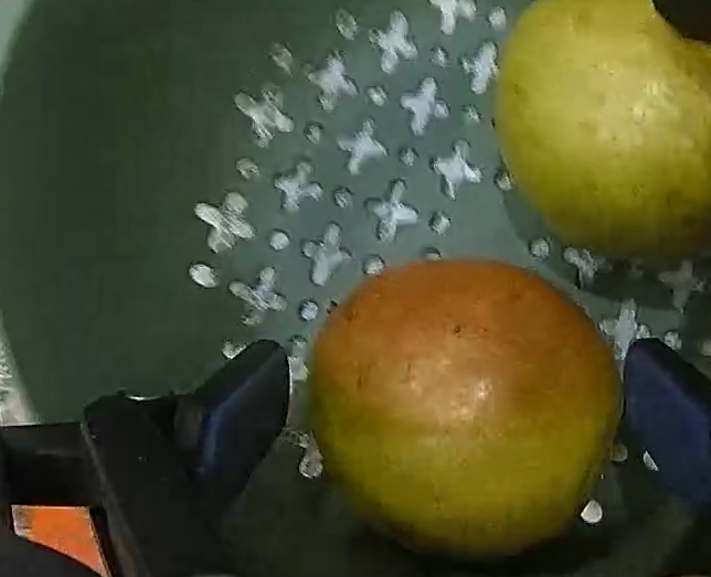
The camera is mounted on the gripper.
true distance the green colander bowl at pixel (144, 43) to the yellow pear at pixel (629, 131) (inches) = 4
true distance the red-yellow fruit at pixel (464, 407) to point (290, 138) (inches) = 4
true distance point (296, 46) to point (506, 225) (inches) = 3
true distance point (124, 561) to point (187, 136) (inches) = 6
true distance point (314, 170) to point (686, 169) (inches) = 4
